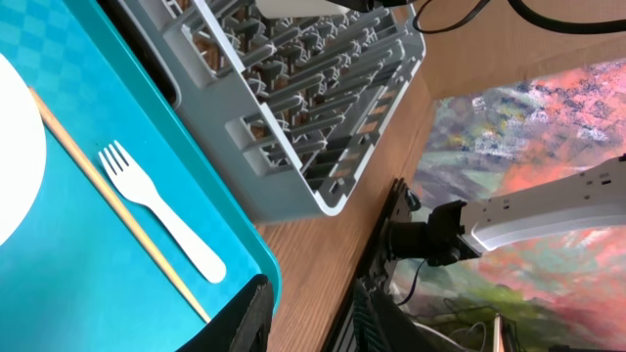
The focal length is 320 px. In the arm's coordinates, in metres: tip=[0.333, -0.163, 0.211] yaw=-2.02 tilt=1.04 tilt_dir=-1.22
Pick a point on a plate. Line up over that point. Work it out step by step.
Plate: pixel (22, 135)
Where the gripper would land: (85, 259)
Gap right in the image ≈ -0.049 m
Gap up in the image ≈ 0.081 m
Image right, in the arm's axes = (cos(yaw), sin(yaw)) = (cos(-2.02), sin(-2.02)) = (-0.434, -0.901)
Image up, in the arm's axes = (-sin(yaw), cos(yaw)) = (0.901, -0.434)
Move = gap right · image right + gap up · image up = -0.049 · (-0.434, -0.901) + 0.081 · (0.901, -0.434) = (0.094, 0.009) m
Target = tip + move = (0.333, -0.163) + (0.094, 0.009) = (0.427, -0.154) m
Length of the move = √(0.094² + 0.009²) = 0.094 m
Lined up before the move (within 0.02 m)? 0.094 ≥ 0.02, so no
